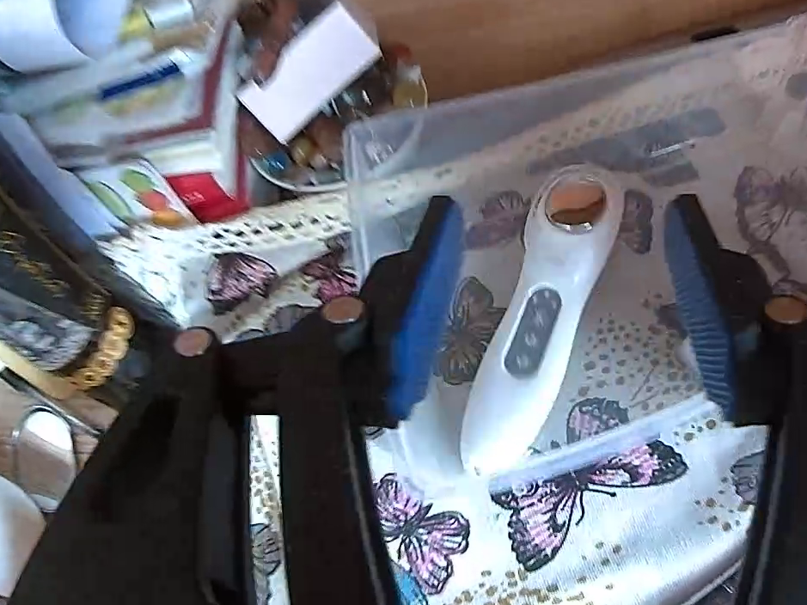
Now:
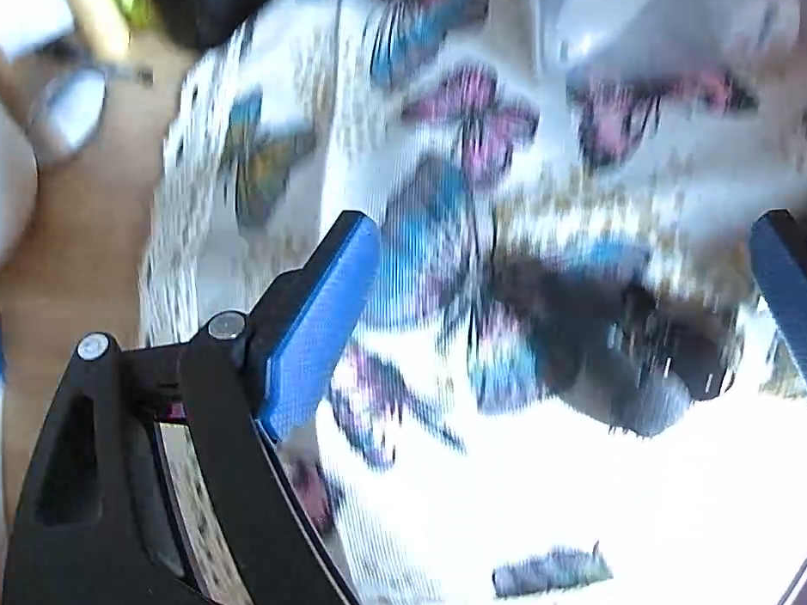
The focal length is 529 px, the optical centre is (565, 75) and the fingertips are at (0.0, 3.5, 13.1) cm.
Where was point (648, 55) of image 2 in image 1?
[568, 433]
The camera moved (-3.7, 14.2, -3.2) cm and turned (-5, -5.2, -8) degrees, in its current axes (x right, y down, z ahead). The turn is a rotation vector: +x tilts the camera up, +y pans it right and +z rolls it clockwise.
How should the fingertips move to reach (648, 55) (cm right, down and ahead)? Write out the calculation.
Match in image 1: (568, 433)
Lens distortion: too large to triangulate
Depth ≈ 20.7 cm
Right of the camera = (x - centre x) · depth / focal length = (648 - 565) · 20.7 / 529 = 3.2 cm
Down from the camera = (y - centre y) · depth / focal length = (55 - 75) · 20.7 / 529 = -0.8 cm
From the fingertips = (right, down, depth) - fingertips = (3.2, -0.8, 20.7) - (0.0, 3.5, 13.1) = (3.2, -4.3, 7.6) cm
Is that point where the fingertips would close? no
